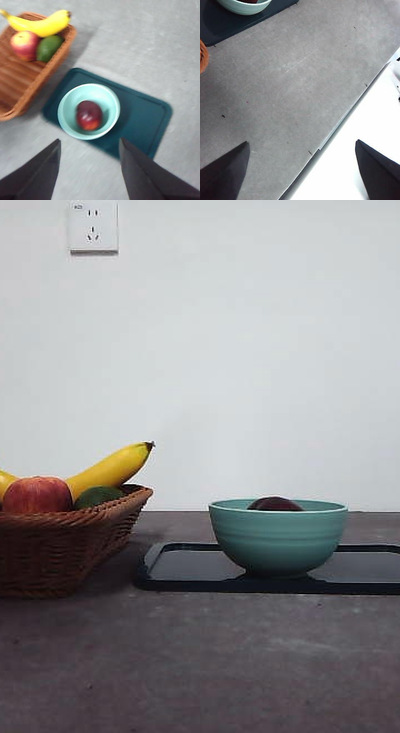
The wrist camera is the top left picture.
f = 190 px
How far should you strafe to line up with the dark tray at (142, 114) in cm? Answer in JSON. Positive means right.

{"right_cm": 11.7}

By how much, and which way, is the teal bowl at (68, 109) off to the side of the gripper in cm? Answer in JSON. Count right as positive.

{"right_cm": -4.5}

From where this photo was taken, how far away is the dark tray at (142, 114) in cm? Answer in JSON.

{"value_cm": 41.2}

